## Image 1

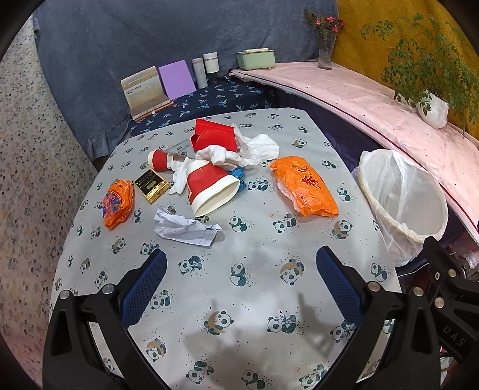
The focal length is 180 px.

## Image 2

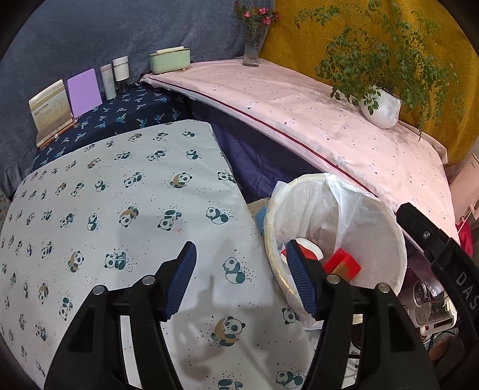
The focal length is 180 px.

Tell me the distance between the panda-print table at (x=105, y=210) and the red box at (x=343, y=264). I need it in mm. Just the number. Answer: 438
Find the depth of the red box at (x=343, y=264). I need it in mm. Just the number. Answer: 305
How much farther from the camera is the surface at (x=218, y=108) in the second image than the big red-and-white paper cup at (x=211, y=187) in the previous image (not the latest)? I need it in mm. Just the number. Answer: 164
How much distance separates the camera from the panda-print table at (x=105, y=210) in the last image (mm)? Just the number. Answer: 234
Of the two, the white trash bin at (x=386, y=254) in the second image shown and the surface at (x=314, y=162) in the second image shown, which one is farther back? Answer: surface at (x=314, y=162) in the second image shown
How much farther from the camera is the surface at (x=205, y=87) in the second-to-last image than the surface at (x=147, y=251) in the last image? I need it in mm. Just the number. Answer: 710
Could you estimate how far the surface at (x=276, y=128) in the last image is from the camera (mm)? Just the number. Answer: 367
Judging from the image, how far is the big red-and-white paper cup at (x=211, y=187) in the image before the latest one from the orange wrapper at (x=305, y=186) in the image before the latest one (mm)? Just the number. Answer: 146
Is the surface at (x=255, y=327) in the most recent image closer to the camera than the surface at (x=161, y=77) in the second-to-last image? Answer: yes
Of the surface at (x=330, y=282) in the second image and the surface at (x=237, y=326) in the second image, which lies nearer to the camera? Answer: surface at (x=330, y=282) in the second image
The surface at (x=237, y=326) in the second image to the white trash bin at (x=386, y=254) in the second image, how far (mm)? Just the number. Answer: 276
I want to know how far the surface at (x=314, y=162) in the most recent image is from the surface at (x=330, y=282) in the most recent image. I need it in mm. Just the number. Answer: 303
